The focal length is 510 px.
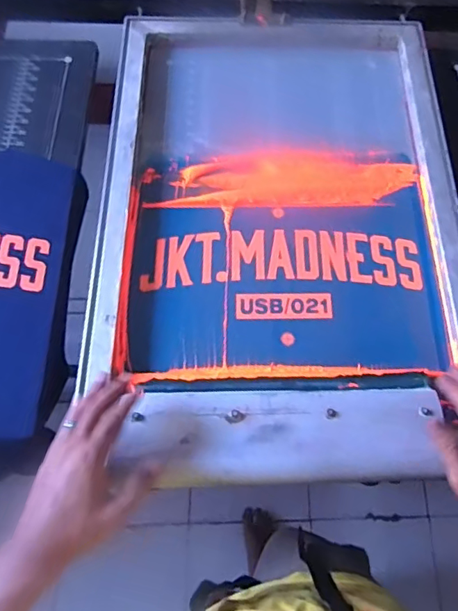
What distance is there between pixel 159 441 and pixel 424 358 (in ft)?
1.026

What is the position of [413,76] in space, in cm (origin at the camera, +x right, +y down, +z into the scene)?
(28.0, -34.8, 72.8)

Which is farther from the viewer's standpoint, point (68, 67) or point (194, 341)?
point (68, 67)

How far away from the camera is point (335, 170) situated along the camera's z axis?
2.306 ft

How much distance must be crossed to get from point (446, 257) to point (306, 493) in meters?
0.831

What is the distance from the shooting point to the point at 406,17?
78.1cm

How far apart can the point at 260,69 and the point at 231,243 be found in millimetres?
311

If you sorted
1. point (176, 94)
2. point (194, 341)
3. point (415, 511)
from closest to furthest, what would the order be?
point (194, 341)
point (176, 94)
point (415, 511)

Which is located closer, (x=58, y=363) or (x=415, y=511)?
(x=58, y=363)

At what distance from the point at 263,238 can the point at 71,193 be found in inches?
10.38

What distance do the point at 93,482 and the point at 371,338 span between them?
34.0cm

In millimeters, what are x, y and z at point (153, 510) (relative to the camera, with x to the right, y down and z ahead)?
(-167, 466, 1252)

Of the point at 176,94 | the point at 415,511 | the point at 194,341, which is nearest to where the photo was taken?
the point at 194,341

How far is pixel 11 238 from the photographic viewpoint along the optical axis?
67.0 cm

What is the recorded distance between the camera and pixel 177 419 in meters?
0.557

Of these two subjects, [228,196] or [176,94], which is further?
[176,94]

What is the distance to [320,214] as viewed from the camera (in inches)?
26.56

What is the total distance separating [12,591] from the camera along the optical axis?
1.388ft

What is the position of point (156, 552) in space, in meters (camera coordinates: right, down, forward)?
(-0.164, 0.581, 1.300)

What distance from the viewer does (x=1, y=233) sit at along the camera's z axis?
0.673 metres

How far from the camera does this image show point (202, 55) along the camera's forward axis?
78.0 centimetres

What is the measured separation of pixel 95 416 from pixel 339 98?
1.870 ft

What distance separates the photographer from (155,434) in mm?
547
